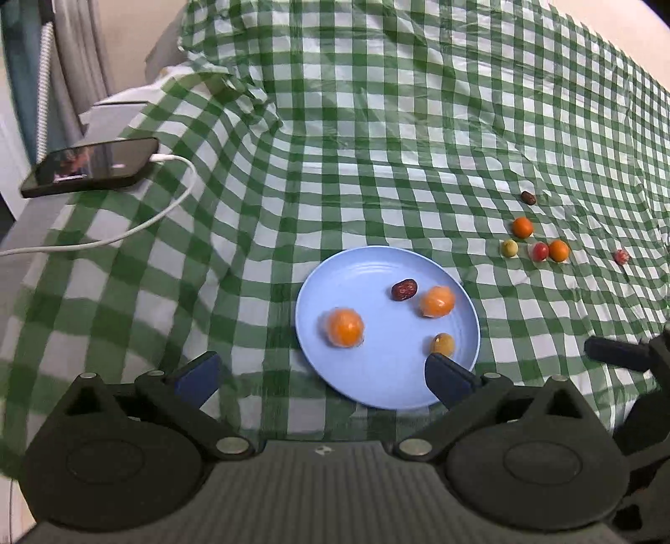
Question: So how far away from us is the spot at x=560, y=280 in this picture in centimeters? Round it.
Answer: ~38 cm

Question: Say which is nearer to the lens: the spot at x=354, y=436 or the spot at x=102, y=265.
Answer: The spot at x=102, y=265

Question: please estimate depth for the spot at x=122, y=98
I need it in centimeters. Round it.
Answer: ~31 cm

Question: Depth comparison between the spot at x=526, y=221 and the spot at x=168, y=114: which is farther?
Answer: The spot at x=526, y=221

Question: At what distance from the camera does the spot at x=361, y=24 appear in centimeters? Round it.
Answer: ~44 cm

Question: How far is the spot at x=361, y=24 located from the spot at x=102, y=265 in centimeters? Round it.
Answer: ~59 cm

